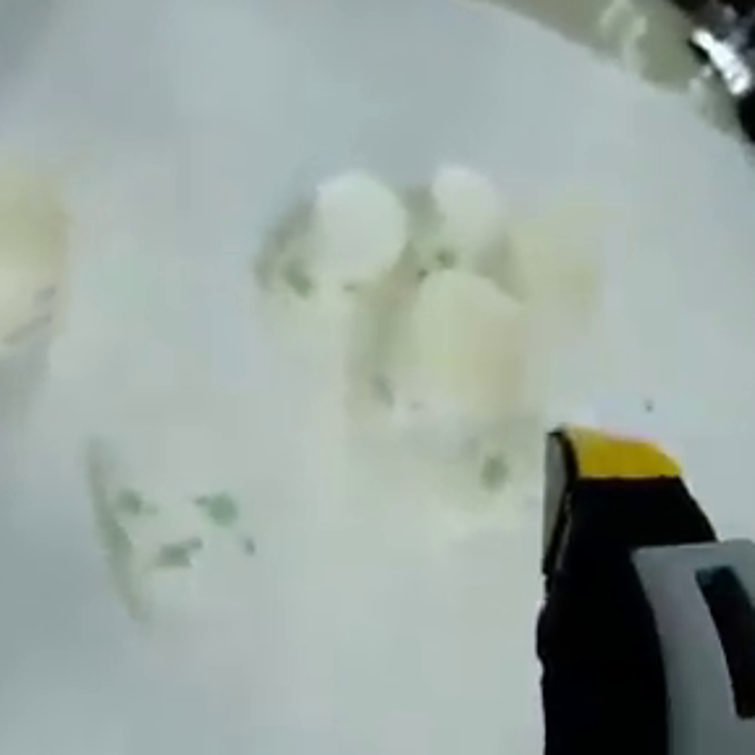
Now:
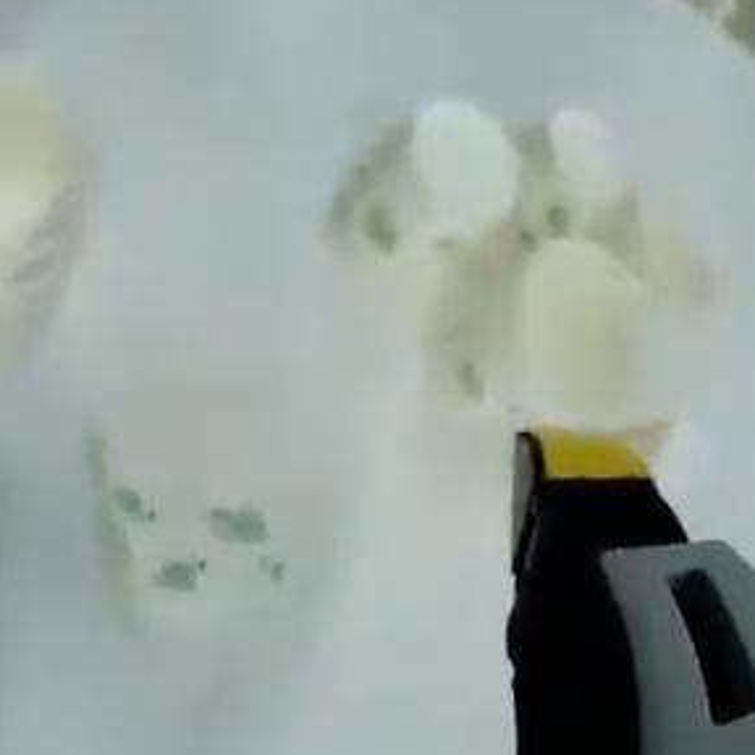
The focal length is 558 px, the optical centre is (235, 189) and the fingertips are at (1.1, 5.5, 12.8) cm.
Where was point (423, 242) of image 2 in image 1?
[334, 287]
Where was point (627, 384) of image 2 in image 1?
[514, 383]
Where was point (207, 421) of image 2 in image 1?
[177, 439]
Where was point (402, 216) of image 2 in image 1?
[314, 267]
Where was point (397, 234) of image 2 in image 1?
[311, 282]
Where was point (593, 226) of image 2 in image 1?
[477, 263]
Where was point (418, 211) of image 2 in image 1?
[326, 263]
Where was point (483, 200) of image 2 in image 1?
[379, 250]
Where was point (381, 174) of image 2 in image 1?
[293, 237]
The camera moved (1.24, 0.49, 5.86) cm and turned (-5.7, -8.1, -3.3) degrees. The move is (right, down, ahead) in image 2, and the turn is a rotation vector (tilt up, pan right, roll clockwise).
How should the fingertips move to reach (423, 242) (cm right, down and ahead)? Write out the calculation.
Match in image 1: (334, 287)
Lens distortion: too large to triangulate
Estimated depth: about 20.4 cm
Right of the camera: about 7.2 cm
Down from the camera: about 2.0 cm
Offset = (right, down, depth) - fingertips = (7.2, 2.0, 20.4) - (1.1, 5.5, 12.8) = (6.1, -3.5, 7.6) cm
If I closed now, would that point be between the fingertips? no
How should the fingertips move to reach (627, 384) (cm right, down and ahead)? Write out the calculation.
Match in image 1: (514, 383)
Lens distortion: too large to triangulate
Estimated depth: about 16.6 cm
Right of the camera: about 15.1 cm
Down from the camera: about 7.5 cm
Offset = (right, down, depth) - fingertips = (15.1, 7.5, 16.6) - (1.1, 5.5, 12.8) = (14.0, 2.0, 3.8) cm
If I closed now, would that point be between the fingertips? no
